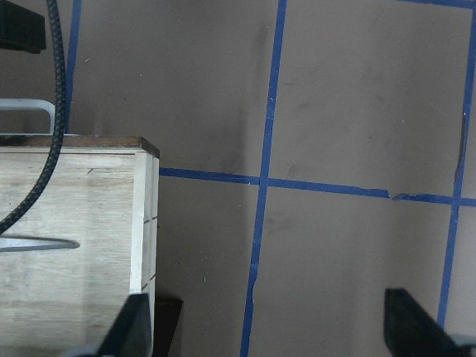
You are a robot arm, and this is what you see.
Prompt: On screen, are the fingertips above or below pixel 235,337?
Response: In the image, the fingertips are above pixel 235,337.

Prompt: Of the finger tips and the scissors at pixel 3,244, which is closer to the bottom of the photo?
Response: The finger tips are nearer the bottom of the photo than the scissors at pixel 3,244.

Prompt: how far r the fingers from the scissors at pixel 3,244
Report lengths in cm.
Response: Around 28.7 cm to the scissors at pixel 3,244.

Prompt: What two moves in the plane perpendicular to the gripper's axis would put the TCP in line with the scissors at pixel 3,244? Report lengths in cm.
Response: Go 22.2 cm left and 3.7 cm down.

